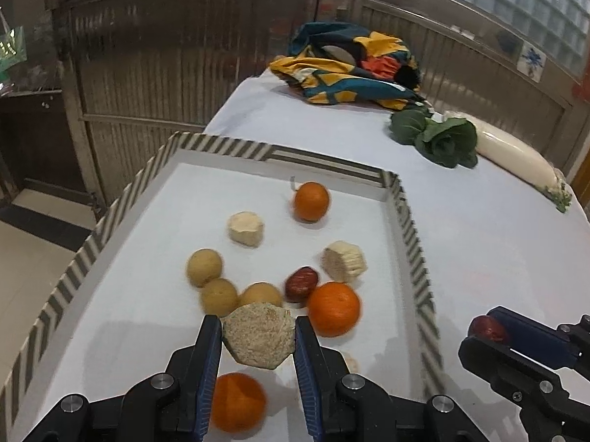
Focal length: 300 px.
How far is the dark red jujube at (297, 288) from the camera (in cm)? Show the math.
True size ≈ 2.7 cm
Endpoints: (289, 303), (310, 267)
Size in pixels = sqrt((310 - 289)^2 + (303 - 267)^2) = 42 px
Depth = focal length * true size / size in pixels = 300 * 2.7 / 42 = 19.3 cm
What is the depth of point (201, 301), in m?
0.179
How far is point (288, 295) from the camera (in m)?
0.194
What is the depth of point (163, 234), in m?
0.229
